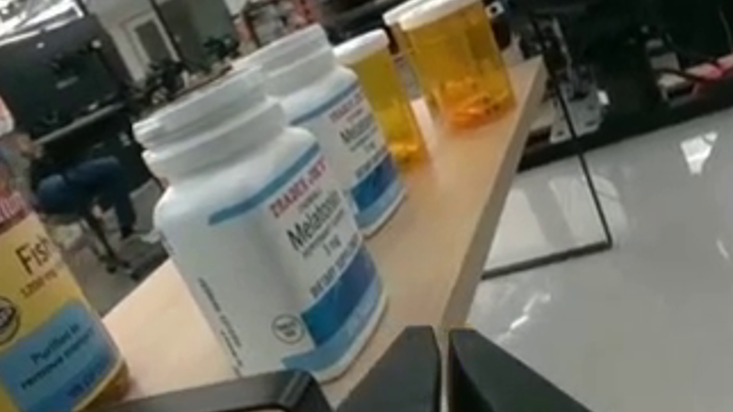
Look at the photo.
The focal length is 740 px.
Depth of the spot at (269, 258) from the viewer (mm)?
Approx. 197 mm.
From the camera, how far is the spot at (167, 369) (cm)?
Approx. 25.8 cm.
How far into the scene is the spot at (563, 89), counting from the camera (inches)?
Approx. 27.1 in.
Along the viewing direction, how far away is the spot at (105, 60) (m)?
Approx. 4.225 m.
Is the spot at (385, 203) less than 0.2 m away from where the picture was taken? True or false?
False.
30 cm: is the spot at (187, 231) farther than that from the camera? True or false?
False.
